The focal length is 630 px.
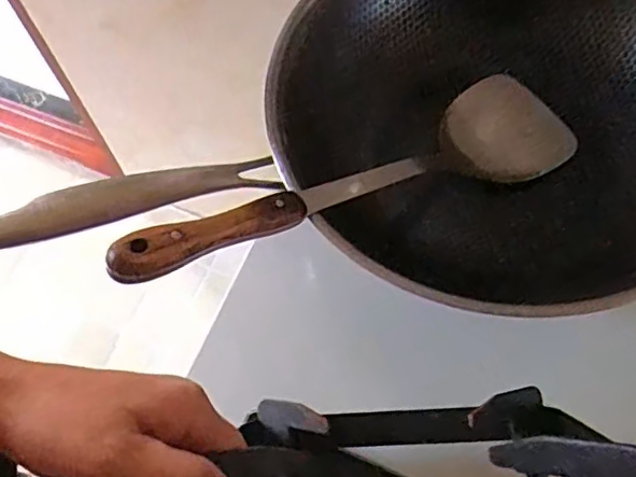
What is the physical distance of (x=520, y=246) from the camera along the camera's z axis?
50.9 cm

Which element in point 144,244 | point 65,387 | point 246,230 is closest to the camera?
point 65,387

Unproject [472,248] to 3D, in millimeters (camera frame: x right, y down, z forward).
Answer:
(125, 8, 510)

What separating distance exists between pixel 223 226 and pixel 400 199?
7.06 inches

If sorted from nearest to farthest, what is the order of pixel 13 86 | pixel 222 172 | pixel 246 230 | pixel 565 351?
pixel 246 230, pixel 222 172, pixel 565 351, pixel 13 86

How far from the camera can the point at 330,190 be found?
1.381 ft

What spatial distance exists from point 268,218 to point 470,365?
1.146ft

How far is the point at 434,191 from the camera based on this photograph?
0.50m

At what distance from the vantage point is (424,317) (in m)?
0.66

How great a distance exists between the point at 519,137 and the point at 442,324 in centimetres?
22.3

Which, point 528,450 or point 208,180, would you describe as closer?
point 528,450

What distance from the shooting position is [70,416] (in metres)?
0.26

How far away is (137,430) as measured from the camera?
0.26 metres

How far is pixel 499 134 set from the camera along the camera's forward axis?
0.51 metres

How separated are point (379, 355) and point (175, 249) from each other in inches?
14.59

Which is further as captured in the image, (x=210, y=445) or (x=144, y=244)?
(x=144, y=244)

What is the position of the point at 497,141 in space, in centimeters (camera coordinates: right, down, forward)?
(14.4, -7.8, 50.8)

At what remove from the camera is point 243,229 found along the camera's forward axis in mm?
375

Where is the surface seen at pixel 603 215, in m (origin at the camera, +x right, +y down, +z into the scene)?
(0.225, -0.018, 0.499)

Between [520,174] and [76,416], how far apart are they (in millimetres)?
371

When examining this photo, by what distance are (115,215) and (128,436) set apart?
172 millimetres

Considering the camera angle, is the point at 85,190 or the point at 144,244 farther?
the point at 85,190

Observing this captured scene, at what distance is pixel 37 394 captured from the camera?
269 millimetres
